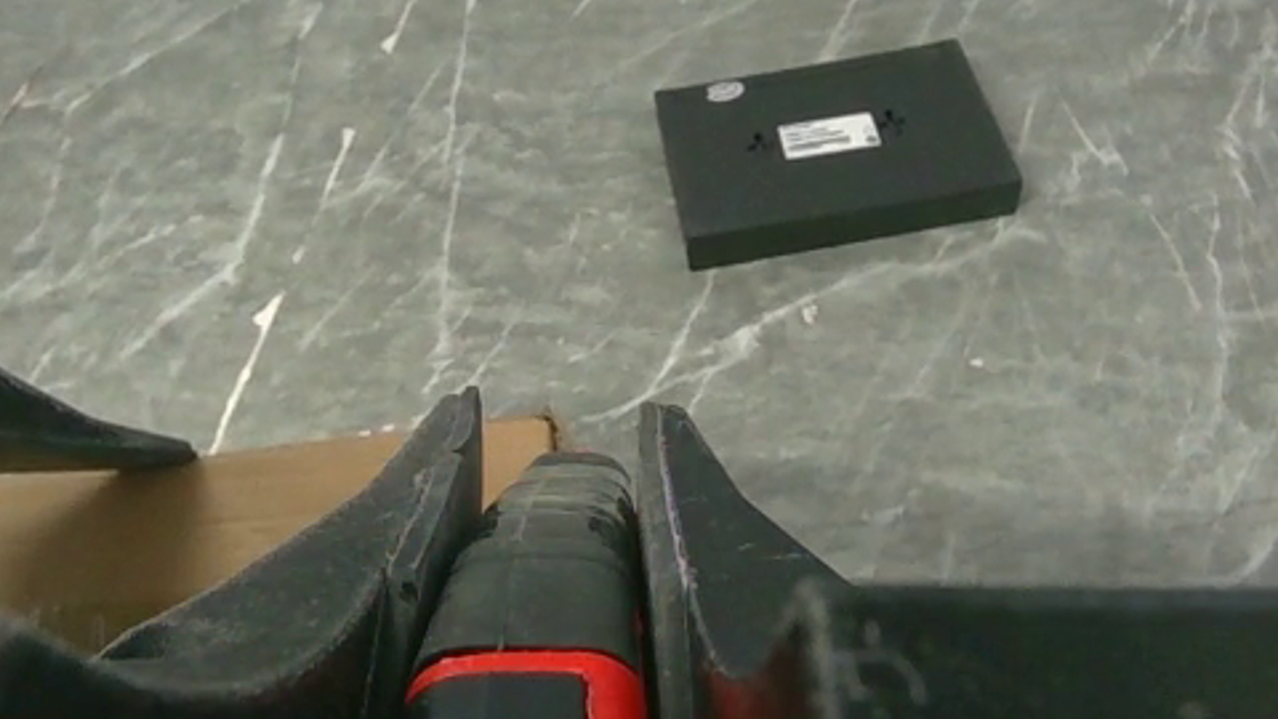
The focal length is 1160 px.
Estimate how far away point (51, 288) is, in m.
0.595
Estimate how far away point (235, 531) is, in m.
0.287
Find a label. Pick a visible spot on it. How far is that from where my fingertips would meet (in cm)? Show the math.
Where the fingertips would meet: at (572, 428), depth ≈ 14.9 cm
Label: at (834, 134), depth ≈ 56.1 cm
Ahead = object depth - fingertip depth = 56.1 - 14.9 = 41.2 cm
Right of the fingertips ≈ 11.1 cm
Down from the fingertips ≈ -9.1 cm
Straight-line distance = sqrt(ahead^2 + right^2 + down^2) = sqrt(41.2^2 + 11.1^2 + (-9.1)^2) = 43.6 cm
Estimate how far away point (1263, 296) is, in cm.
50.9
